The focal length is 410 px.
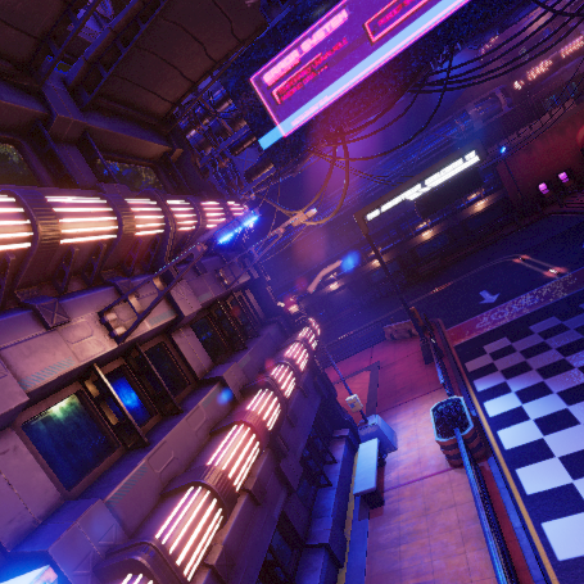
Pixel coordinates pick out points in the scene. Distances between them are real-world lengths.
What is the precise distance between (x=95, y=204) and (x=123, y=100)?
556cm

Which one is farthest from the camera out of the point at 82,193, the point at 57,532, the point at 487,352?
the point at 487,352

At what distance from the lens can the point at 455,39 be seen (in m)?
16.9

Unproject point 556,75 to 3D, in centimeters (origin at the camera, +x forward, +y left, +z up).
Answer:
(3660, -2148, 1737)

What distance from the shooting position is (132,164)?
12.0m

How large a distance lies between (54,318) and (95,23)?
1118cm

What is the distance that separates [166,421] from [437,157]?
123ft

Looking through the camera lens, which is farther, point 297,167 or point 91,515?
point 297,167

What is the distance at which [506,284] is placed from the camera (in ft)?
76.5

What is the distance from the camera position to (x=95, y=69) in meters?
9.45

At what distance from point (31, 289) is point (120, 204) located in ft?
7.01

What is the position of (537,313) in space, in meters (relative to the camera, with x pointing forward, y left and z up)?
(17.47, -10.18, -1.01)

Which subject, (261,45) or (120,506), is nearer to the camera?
(120,506)

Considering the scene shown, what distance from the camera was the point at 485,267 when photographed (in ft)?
95.7

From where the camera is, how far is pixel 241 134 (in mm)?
19394

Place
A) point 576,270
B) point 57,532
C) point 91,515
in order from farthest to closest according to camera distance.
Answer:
point 576,270 → point 91,515 → point 57,532

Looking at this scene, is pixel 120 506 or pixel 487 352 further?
pixel 487 352

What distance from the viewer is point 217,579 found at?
5895mm

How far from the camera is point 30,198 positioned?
547 centimetres

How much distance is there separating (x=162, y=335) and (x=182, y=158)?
723 cm

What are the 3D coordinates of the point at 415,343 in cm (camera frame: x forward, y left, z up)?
(2151, -640, -279)

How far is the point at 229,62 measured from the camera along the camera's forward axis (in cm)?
1228

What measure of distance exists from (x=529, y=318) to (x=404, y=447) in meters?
8.69
